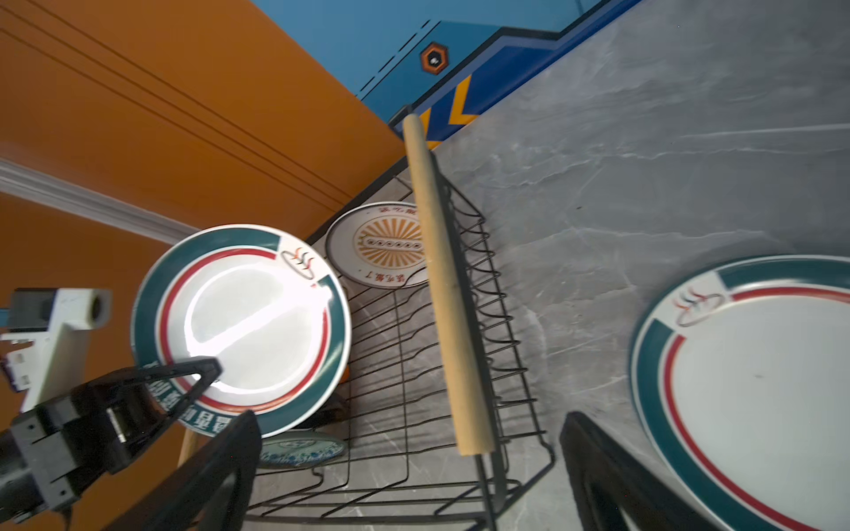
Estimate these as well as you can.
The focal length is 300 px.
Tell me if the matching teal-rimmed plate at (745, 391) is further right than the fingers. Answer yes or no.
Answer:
yes
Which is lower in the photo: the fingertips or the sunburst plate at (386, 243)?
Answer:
the fingertips
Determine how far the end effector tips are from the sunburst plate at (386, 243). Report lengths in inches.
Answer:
12.8 in
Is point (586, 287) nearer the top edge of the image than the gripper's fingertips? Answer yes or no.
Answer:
yes
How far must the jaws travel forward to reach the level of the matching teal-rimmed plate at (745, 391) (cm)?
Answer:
9.3 cm
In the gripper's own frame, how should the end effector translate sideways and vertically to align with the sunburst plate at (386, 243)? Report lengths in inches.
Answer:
1.4 in to the left, then 3.2 in down
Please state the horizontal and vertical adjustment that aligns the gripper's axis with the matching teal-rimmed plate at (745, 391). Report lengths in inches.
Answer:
9.9 in to the right, then 3.9 in down
